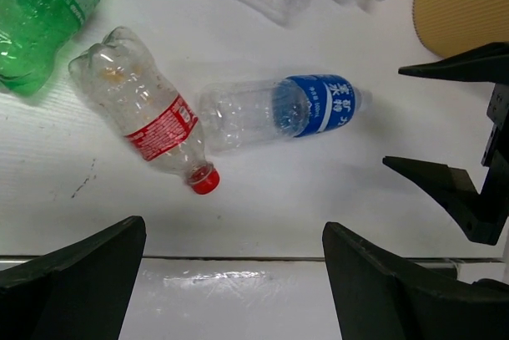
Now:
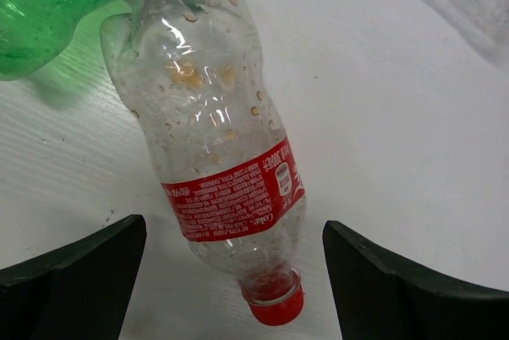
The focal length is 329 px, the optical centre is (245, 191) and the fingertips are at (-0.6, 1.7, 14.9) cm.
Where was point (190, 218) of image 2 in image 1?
[147, 147]
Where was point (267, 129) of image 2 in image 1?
[168, 93]
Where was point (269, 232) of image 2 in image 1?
[186, 141]
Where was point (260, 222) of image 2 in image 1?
[181, 137]
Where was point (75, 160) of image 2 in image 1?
[64, 135]
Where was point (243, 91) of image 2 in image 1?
[149, 78]
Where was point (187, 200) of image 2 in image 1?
[143, 138]
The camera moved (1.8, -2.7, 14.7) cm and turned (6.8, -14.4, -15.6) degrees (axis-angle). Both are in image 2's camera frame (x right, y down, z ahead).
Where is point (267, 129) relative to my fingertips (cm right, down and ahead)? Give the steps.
Same point in image 1: (168, 93)
Lens distortion: small, but the shift is too small to rely on once the turn is undone
Estimated depth ≈ 13.3 cm
Right of the camera = (x − centre x) × depth ÷ focal length = (267 − 245) × 13.3 ÷ 329 = 0.9 cm
Down from the camera = (y − centre y) × depth ÷ focal length = (129 − 191) × 13.3 ÷ 329 = -2.5 cm
From the fingertips = (right, down, depth) − fingertips = (0.9, -2.5, 13.3) − (-0.6, 1.7, 14.9) = (1.5, -4.2, -1.6) cm
Between the fingers? no
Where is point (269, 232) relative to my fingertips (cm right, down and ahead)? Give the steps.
Same point in image 1: (186, 141)
Lens distortion: small
Corrected for the turn = (186, 141) rotated by (-6.8, 14.4, 15.6) degrees = (279, 178)
Parallax in y = 178 − 232 = -54 px
Pixels from centre = 178 − 191 = -13 px
Depth = (focal length × move down − pixels from centre × move ahead) ÷ parallax = (329 × (-2.7) − (-13) × 14.7) ÷ (-54) = (-888.3 − (-191.1)) ÷ (-54) = -697.2 ÷ (-54) = 12.9 cm
Right of the camera = (x − centre x) × depth ÷ focal length = (269 − 245) × 12.9 ÷ 329 = 0.9 cm
Down from the camera = (y − centre y) × depth ÷ focal length = (232 − 191) × 12.9 ÷ 329 = 1.6 cm
From the fingertips = (right, down, depth) − fingertips = (0.9, 1.6, 12.9) − (-0.6, 1.7, 14.9) = (1.5, -0.1, -2.0) cm
Between the fingers? maybe
